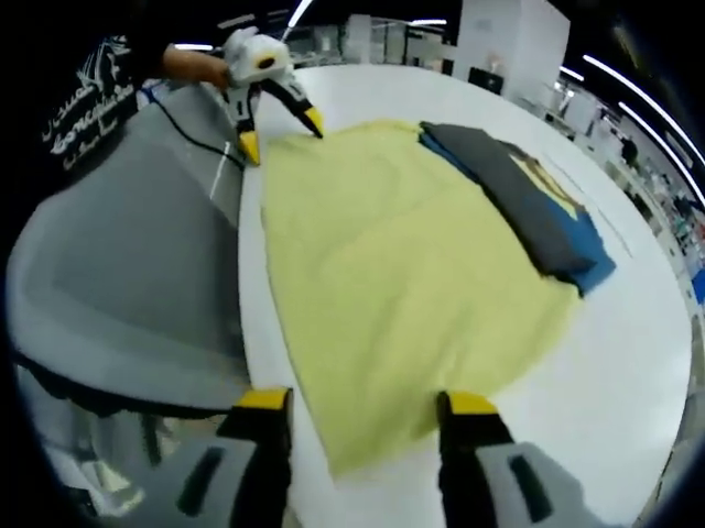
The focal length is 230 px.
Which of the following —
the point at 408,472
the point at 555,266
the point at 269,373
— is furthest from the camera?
the point at 555,266

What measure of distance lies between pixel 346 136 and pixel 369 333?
27.2 centimetres

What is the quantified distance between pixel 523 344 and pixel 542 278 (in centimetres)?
7.0

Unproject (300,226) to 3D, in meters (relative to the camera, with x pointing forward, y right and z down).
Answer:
(0.186, -0.052, -0.047)

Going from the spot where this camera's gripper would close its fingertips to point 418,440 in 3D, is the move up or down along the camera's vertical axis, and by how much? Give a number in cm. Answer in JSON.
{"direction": "down", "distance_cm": 3.2}

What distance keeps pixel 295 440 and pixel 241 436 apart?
58 millimetres

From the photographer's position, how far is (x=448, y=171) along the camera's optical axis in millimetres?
228

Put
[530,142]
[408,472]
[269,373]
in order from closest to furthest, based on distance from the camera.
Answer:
[408,472]
[269,373]
[530,142]

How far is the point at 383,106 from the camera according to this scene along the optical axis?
14.80 inches

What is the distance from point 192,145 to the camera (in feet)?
0.68

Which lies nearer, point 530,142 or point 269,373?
point 269,373

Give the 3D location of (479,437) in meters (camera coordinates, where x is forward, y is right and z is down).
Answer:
(0.062, 0.043, 0.057)

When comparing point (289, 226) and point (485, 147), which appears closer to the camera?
point (289, 226)

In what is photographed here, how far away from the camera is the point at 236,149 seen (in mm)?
286

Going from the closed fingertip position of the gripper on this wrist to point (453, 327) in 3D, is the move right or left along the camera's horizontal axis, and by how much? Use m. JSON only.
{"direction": "right", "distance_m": 0.046}

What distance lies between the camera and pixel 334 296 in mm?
151

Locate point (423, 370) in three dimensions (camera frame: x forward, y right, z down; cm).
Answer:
(12.3, 3.5, 5.1)

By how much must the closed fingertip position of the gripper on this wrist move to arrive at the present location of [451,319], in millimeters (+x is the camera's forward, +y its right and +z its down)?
(11, 45, -31)

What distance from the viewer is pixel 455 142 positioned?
0.834ft

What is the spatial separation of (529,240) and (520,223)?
2.0cm

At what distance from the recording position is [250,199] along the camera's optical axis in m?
0.21

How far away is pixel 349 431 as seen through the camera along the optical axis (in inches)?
4.24

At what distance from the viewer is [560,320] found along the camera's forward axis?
13.1 centimetres

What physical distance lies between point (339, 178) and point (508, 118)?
554 millimetres

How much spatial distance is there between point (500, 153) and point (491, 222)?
0.522 ft

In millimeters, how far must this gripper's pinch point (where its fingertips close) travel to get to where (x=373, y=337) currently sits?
24
